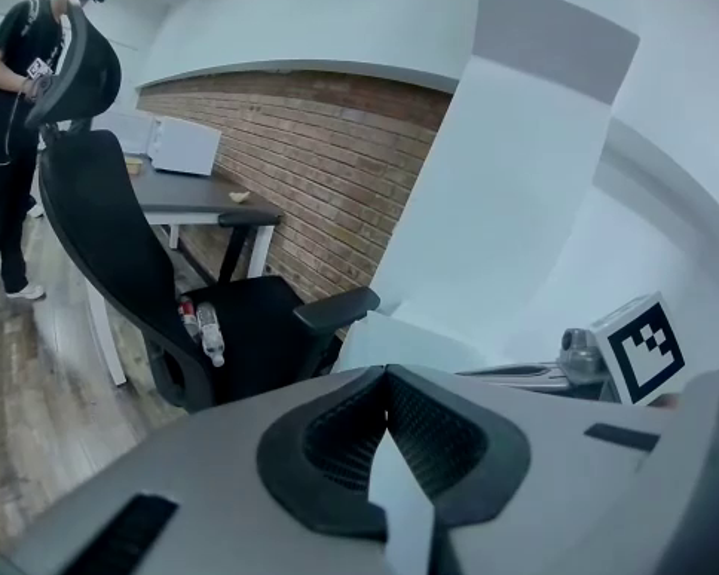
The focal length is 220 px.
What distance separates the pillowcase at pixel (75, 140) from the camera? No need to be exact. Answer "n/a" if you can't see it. n/a
how far is it the point at (571, 324) to the red brick wall at pixel (332, 164)
No need to be exact. Answer "n/a" if you can't see it. 0.99 m
